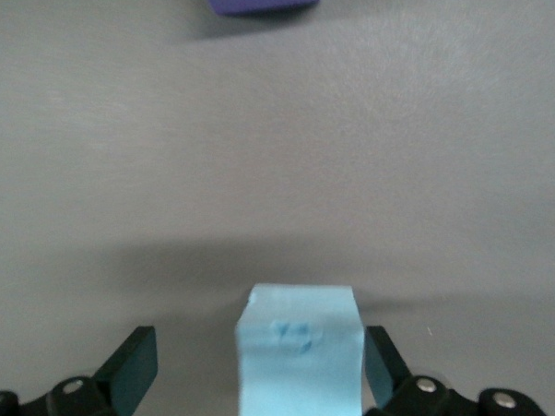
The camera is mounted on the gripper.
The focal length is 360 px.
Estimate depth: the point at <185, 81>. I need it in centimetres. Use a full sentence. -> Looking through the camera, the point at <185, 81> is about 21.7 cm away.
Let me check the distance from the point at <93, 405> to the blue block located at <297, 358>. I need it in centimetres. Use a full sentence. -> The blue block located at <297, 358> lies at a distance from the point at <93, 405> of about 9.7 cm.
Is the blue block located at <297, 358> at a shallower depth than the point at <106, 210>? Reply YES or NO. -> YES.
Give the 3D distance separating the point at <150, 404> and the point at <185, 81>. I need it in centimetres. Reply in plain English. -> Straight-line distance, the point at <150, 404> to the point at <185, 81>: 22.1 cm.
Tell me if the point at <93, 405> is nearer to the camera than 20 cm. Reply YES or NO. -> YES.
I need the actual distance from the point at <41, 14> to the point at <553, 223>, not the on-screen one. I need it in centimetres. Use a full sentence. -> The estimated distance from the point at <553, 223> to the point at <41, 14> is 33.6 cm.
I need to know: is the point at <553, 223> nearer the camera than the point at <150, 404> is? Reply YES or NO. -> YES.
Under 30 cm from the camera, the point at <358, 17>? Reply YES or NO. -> YES.
